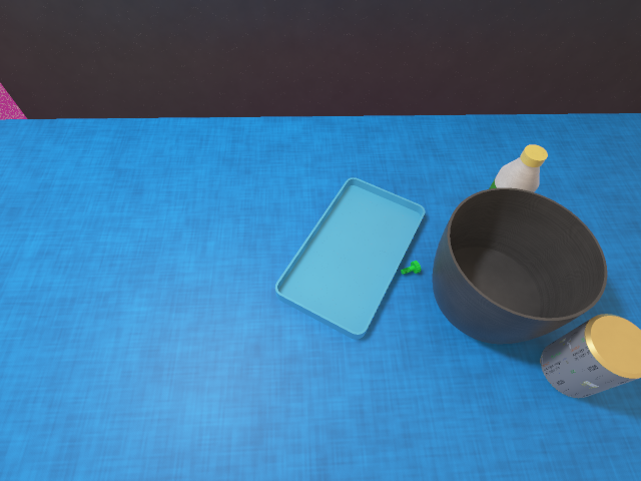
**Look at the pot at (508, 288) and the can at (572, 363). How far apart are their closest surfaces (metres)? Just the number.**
0.010

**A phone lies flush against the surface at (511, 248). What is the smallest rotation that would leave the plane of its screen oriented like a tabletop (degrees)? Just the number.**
76

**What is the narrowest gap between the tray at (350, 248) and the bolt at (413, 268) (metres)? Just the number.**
0.005

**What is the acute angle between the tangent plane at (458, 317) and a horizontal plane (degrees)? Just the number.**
80

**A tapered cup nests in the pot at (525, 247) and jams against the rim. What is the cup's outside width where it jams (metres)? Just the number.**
0.185

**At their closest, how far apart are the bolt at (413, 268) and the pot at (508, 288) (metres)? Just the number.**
0.017

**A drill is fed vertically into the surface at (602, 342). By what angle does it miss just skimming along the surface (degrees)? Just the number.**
90

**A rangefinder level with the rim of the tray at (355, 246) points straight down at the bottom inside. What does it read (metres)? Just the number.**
0.016

